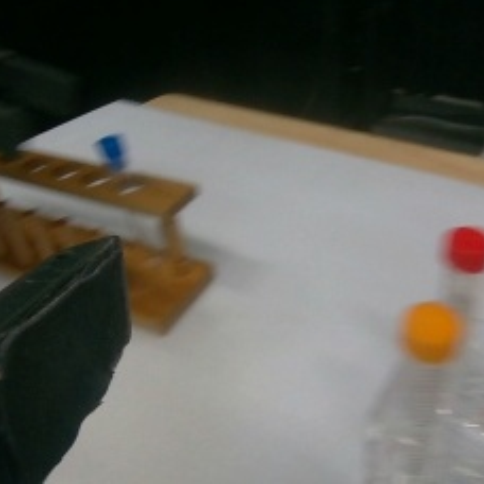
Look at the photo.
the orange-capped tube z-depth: 16.0 cm
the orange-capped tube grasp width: 2.0 cm
